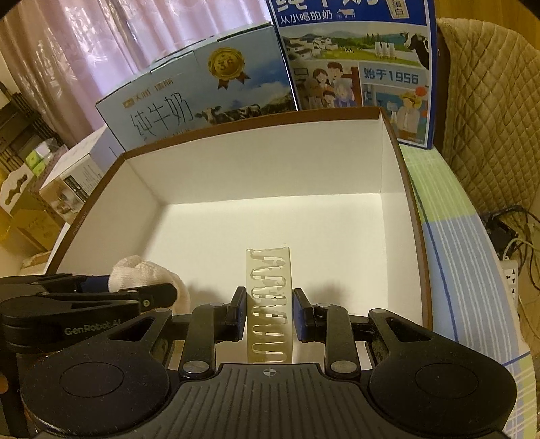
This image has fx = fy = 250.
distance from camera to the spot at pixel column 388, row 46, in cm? 22.0 centimetres
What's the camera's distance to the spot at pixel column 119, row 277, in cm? 17.7 centimetres
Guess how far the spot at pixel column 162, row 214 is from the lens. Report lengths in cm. 37.8 centimetres
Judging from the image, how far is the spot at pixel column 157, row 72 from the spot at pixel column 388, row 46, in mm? 296 millimetres
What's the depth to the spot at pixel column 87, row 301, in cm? 10.9 centimetres
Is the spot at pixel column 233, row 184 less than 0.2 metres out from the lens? nope
